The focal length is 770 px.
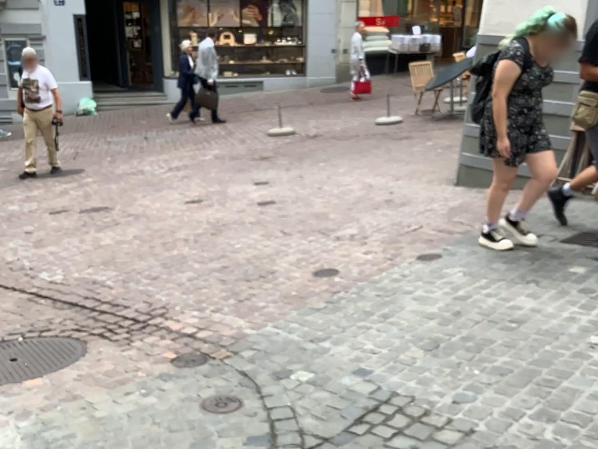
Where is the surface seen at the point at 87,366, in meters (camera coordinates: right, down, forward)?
(-1.06, 0.71, 3.86)

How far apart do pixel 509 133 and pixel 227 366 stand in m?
2.31

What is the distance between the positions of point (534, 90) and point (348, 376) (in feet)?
7.37

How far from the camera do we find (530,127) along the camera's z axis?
4684 mm

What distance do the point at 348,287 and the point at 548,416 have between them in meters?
1.97

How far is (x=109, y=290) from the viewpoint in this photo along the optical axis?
4967 millimetres

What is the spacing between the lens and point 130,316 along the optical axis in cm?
456

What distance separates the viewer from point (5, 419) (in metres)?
3.18

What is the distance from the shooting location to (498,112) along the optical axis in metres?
4.71

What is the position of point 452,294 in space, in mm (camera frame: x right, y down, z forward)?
(860, 394, 4279)

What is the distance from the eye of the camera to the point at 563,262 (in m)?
4.62

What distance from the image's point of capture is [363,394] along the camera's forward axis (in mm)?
3193

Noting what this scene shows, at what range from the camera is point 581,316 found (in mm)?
3743

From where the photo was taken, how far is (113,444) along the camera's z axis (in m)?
2.87

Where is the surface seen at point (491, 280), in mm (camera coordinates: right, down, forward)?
(1119, 325, 4429)
